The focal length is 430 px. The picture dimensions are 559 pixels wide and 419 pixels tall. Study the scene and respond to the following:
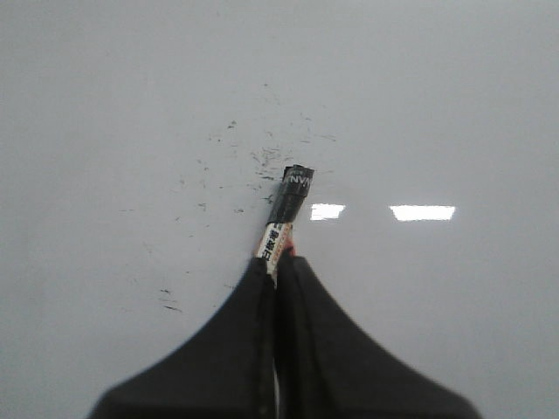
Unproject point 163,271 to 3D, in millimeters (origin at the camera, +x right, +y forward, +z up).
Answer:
(-86, 318, -61)

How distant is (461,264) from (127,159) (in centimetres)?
26.2

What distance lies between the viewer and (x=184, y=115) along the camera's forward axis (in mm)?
333

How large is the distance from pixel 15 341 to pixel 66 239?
3.18 inches

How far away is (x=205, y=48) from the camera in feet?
1.11

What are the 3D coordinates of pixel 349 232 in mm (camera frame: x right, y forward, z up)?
(52, 321, -32)

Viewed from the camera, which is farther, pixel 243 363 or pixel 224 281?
pixel 224 281

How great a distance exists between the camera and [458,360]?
0.31m

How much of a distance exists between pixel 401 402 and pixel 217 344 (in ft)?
0.11

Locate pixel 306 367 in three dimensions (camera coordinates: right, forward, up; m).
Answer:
(0.004, 0.074, -0.030)

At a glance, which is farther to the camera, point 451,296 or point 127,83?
point 127,83

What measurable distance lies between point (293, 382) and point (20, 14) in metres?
0.38

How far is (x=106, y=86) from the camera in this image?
0.34 meters

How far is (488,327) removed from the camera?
0.31 metres

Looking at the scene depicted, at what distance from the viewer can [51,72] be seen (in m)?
0.34

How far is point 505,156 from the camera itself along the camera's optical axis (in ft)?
1.07

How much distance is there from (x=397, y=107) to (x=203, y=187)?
0.16 m

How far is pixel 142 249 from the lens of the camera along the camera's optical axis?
0.32m

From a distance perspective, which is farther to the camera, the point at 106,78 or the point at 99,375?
the point at 106,78

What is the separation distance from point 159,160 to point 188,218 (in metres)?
0.05

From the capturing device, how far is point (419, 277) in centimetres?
31.7
